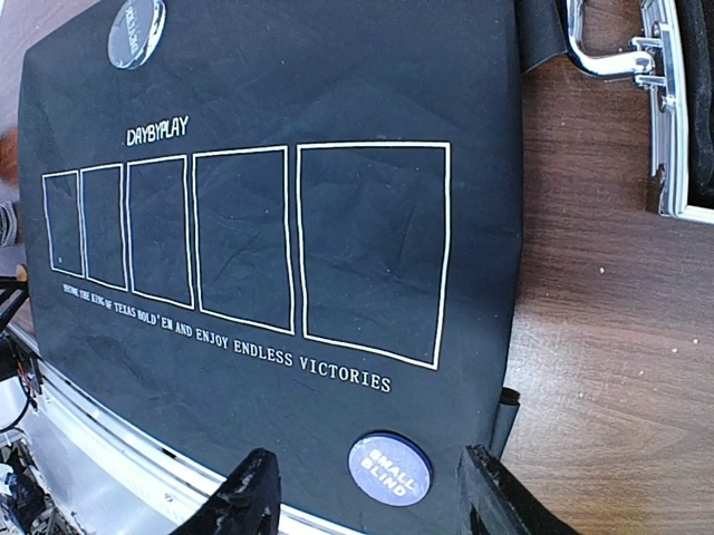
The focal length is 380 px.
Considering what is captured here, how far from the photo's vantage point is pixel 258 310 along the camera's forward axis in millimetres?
200

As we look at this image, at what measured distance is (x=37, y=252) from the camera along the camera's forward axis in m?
0.305

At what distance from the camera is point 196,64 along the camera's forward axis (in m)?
0.188

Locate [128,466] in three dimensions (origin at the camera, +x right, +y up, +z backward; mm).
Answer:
(-252, -217, -315)

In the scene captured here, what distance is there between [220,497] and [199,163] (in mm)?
182

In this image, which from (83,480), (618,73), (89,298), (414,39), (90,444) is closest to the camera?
(618,73)

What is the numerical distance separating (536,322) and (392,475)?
108 mm

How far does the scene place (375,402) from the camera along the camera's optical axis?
0.180m

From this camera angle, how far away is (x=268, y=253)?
19.0 centimetres

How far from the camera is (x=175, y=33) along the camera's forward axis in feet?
0.629

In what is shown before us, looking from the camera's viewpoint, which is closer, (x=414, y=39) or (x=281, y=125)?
(x=414, y=39)

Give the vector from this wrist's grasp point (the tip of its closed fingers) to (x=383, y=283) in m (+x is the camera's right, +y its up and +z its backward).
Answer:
(0.008, 0.047, -0.074)

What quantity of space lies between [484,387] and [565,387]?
0.041m

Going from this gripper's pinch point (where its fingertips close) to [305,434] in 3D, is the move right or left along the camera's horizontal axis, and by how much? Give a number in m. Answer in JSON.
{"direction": "left", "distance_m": 0.035}

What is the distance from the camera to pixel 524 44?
11.9 centimetres

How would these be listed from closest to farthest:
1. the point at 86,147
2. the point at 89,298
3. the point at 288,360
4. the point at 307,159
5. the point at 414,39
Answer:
1. the point at 414,39
2. the point at 307,159
3. the point at 288,360
4. the point at 86,147
5. the point at 89,298

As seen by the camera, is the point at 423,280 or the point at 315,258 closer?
the point at 423,280

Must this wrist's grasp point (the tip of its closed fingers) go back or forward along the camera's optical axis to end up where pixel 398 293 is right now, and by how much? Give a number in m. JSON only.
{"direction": "forward", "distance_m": 0.072}

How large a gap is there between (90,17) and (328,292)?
327 mm

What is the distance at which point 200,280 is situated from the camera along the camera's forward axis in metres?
0.215

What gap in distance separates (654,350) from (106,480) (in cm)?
57.4

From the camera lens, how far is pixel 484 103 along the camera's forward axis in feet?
0.418

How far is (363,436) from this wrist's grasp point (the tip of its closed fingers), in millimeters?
101

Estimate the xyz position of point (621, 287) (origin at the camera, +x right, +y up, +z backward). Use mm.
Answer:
(111, -9, -136)

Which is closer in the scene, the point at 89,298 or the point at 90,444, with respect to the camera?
the point at 89,298

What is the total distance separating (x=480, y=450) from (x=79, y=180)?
34.3 cm

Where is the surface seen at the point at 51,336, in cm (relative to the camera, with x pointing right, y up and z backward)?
(-34.5, -7.9, -31.8)
